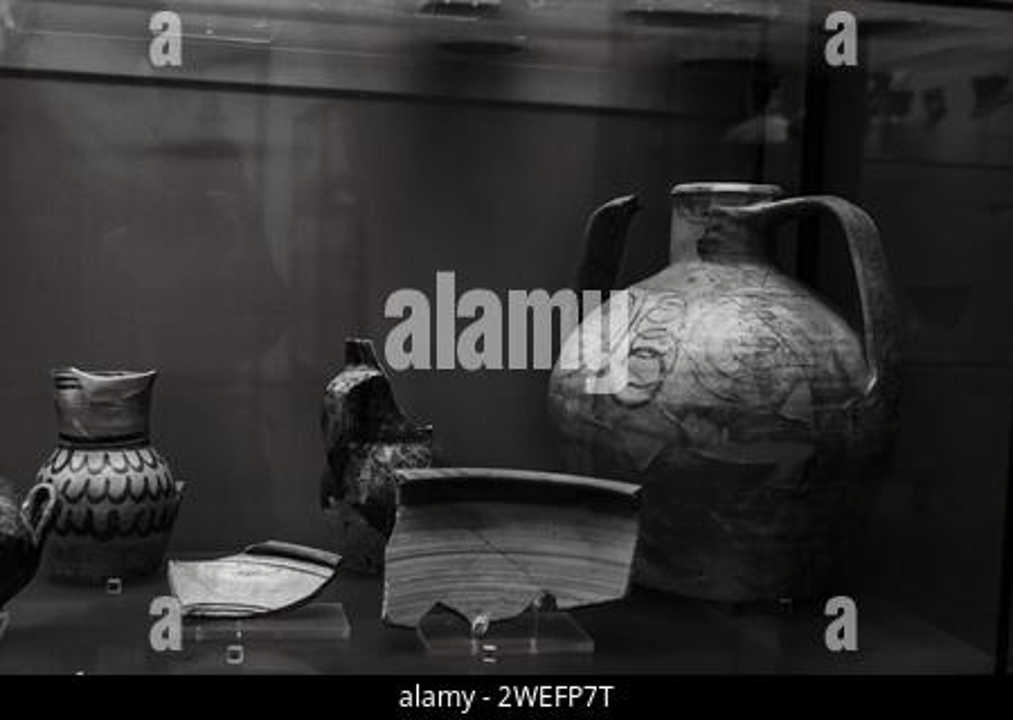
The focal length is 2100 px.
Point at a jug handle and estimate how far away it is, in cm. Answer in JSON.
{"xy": [863, 268], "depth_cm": 191.6}
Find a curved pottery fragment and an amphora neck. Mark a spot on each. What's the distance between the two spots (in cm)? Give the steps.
Curved pottery fragment: pixel (507, 543), depth ≈ 187.0 cm
Amphora neck: pixel (712, 226), depth ≈ 196.6 cm
Offset across the image ≈ 34.6 cm
Depth offset = 196.6 - 187.0 = 9.6 cm
Straight-line distance = sqrt(offset across the image^2 + depth offset^2) = sqrt(34.6^2 + 9.6^2) = 35.9 cm
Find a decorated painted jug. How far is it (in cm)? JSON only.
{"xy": [734, 397], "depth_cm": 186.2}
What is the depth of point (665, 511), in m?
1.899
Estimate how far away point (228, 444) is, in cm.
202.5
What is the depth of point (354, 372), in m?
1.966
